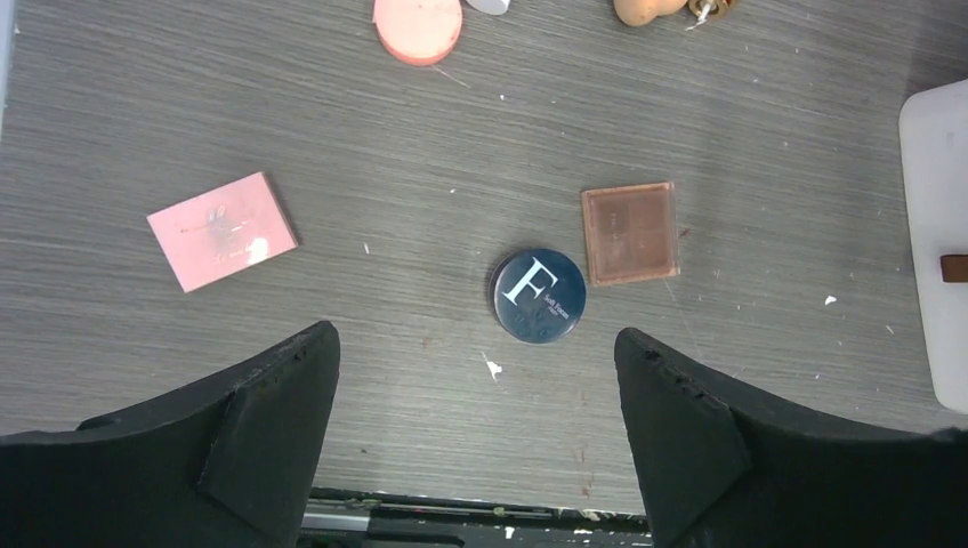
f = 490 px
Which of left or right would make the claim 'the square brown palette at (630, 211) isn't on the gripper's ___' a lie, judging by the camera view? Right.
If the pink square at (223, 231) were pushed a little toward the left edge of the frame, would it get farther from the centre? Yes.
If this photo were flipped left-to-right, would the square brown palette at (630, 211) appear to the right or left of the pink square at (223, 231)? Left.
